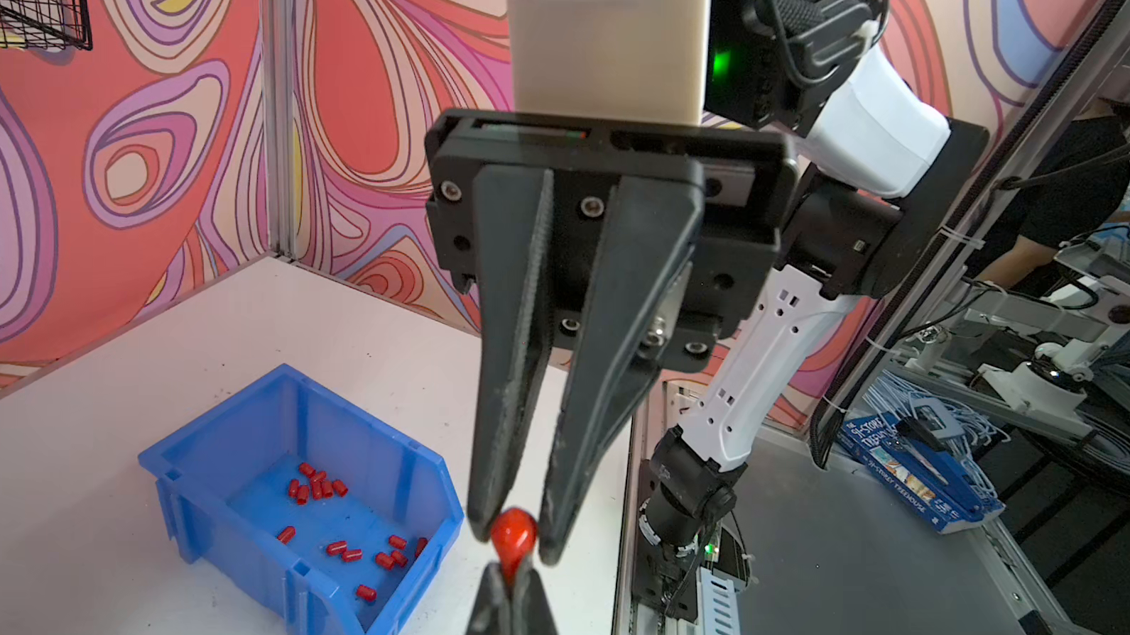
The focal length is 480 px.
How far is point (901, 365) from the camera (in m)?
1.055
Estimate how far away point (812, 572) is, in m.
0.591
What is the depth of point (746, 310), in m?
0.152
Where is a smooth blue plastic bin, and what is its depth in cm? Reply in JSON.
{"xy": [225, 465], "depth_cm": 47.4}
